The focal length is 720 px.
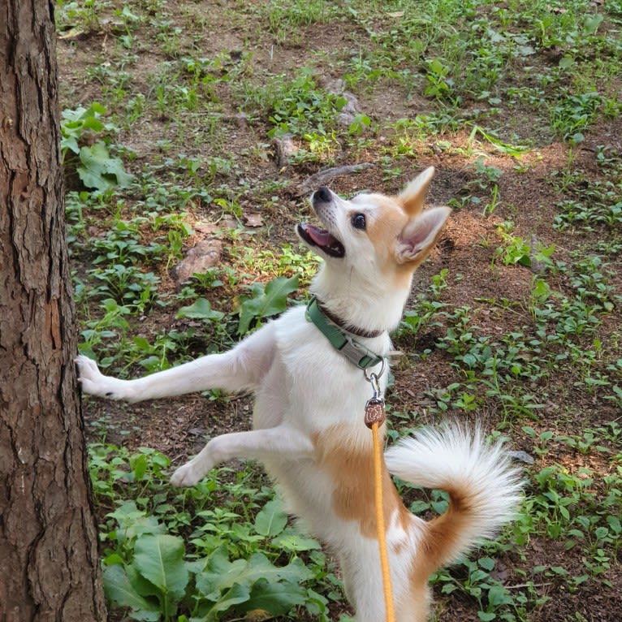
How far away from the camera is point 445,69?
669 cm

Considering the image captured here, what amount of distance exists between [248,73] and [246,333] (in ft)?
11.0

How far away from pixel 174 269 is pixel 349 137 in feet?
7.09

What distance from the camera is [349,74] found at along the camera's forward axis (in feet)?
21.8

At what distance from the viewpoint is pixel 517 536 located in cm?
320

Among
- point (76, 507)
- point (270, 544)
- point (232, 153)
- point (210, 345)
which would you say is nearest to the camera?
point (76, 507)

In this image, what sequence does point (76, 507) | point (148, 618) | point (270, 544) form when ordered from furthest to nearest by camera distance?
point (270, 544), point (148, 618), point (76, 507)

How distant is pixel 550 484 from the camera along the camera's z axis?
11.3 ft

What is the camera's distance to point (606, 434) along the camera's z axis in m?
3.80

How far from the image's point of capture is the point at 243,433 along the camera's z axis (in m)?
2.79

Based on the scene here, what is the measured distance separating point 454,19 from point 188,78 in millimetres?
2993

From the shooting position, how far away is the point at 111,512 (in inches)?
117

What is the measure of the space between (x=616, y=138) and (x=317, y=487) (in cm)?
466

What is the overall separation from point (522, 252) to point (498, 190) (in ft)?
2.63

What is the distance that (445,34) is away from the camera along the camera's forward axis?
7.21 metres

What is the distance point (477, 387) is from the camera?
3.96 meters

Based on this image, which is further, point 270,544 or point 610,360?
point 610,360

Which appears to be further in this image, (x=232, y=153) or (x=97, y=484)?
(x=232, y=153)

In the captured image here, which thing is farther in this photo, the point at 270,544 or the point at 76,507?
the point at 270,544

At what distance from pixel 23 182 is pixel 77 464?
81 cm

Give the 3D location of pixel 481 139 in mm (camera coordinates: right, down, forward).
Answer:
(1427, -1440, 6039)

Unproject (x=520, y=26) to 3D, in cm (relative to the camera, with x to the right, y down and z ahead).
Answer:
(218, -296, 749)

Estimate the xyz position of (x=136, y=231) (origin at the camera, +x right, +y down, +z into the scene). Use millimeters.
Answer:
(-1107, -509, 4578)
